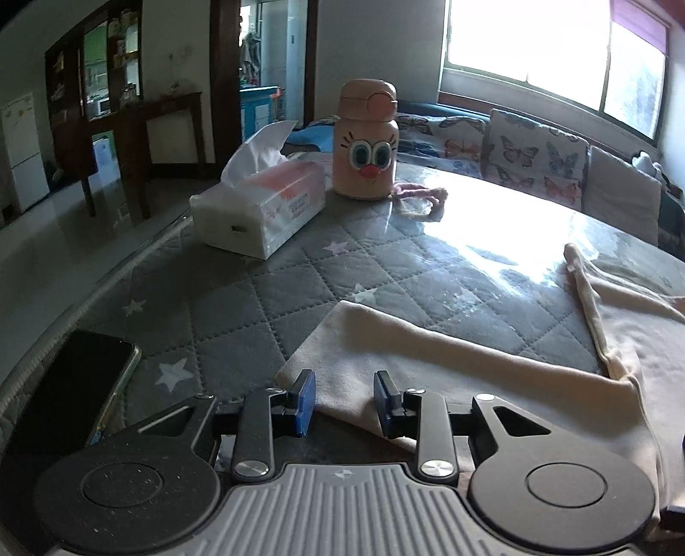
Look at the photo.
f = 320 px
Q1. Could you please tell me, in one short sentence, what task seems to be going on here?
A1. The gripper seems to be handling or folding a piece of cream fabric on a table.

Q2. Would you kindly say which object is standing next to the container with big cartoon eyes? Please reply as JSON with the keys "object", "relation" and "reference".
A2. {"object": "pack of tissues", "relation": "next to", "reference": "container with big cartoon eyes"}

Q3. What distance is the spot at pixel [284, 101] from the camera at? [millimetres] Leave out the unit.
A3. 3278

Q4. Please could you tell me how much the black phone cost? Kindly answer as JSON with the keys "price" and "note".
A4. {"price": null, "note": "The photo can't show what the phone cost, so I can't tell."}

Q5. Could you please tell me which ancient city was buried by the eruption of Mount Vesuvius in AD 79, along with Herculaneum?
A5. Pompeii

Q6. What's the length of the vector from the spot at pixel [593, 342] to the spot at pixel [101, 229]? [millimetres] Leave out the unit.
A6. 2599

